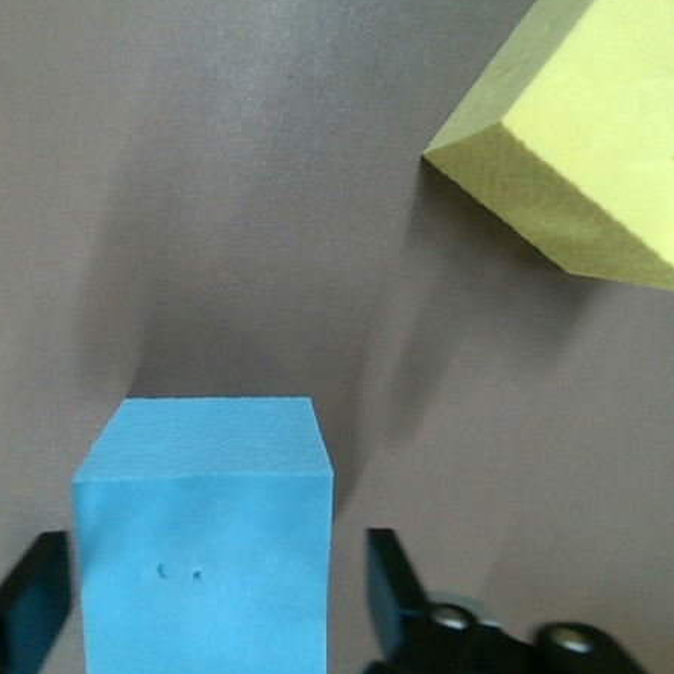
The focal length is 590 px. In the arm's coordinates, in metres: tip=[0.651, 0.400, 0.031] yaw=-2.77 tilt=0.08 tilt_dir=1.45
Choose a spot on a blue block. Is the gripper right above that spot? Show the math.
Blue block: pixel (201, 560)
Going straight down, the gripper lands at: (218, 547)
Error right in the picture: about -0.001 m
Error up in the picture: about 0.013 m (as if seen from straight overhead; perspective puts the point's pixel below the landing spot)
Picture right, in the arm's axes = (cos(yaw), sin(yaw)) = (cos(-2.77), sin(-2.77)) = (-0.932, -0.363)
Picture up, in the arm's axes = (-sin(yaw), cos(yaw)) = (0.363, -0.932)
Move = error right * picture right + error up * picture up = -0.001 * (-0.932, -0.363) + 0.013 * (0.363, -0.932) = (0.006, -0.012) m
New position = tip + move = (0.651, 0.400) + (0.006, -0.012) = (0.657, 0.388) m
Distance to move = sqrt(0.006^2 + (-0.012)^2) = 0.013 m
Lined up (within 0.02 m)? 0.013 < 0.02, so yes
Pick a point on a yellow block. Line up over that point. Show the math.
Yellow block: pixel (603, 135)
Going straight down, the gripper lands at: (218, 547)
Error right in the picture: about 0.083 m
Error up in the picture: about 0.106 m
Picture right, in the arm's axes = (cos(yaw), sin(yaw)) = (cos(-2.77), sin(-2.77)) = (-0.932, -0.363)
Picture up, in the arm's axes = (-sin(yaw), cos(yaw)) = (0.363, -0.932)
Move = error right * picture right + error up * picture up = 0.083 * (-0.932, -0.363) + 0.106 * (0.363, -0.932) = (-0.039, -0.129) m
New position = tip + move = (0.651, 0.400) + (-0.039, -0.129) = (0.612, 0.271) m
Distance to move = sqrt((-0.039)^2 + (-0.129)^2) = 0.135 m
Lined up to begin with (within 0.02 m)? 0.135 >= 0.02, so no
